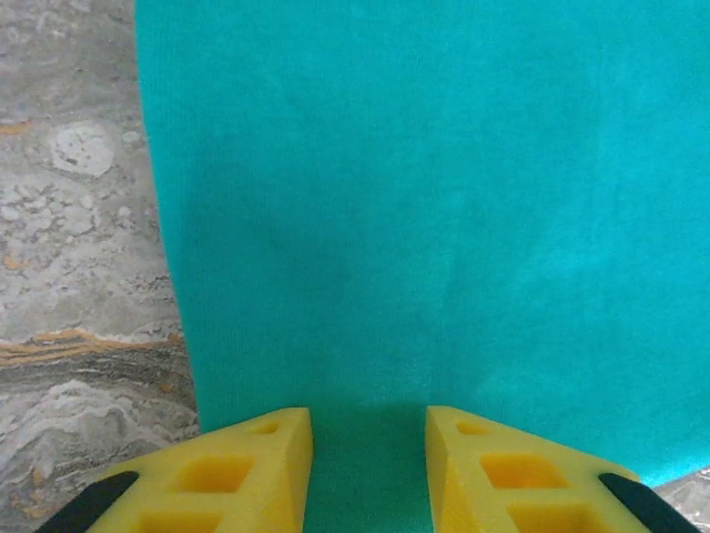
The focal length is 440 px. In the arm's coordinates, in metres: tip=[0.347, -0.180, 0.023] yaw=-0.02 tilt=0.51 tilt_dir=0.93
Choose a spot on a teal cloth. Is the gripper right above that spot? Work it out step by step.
Teal cloth: pixel (427, 202)
Where the gripper would land: (364, 428)
Gap right in the picture ≈ 0.014 m
Gap up in the picture ≈ 0.048 m
Picture right, in the arm's axes = (cos(yaw), sin(yaw)) = (cos(-0.02), sin(-0.02)) = (1.000, -0.020)
Picture up, in the arm's axes = (-sin(yaw), cos(yaw)) = (0.020, 1.000)
Move = gap right × picture right + gap up × picture up = 0.014 × (1.000, -0.020) + 0.048 × (0.020, 1.000) = (0.015, 0.048) m
Goal = tip + move = (0.347, -0.180) + (0.015, 0.048) = (0.362, -0.132) m
Length of the move = √(0.015² + 0.048²) = 0.050 m
Lined up (within 0.02 m)? 0.050 ≥ 0.02, so no
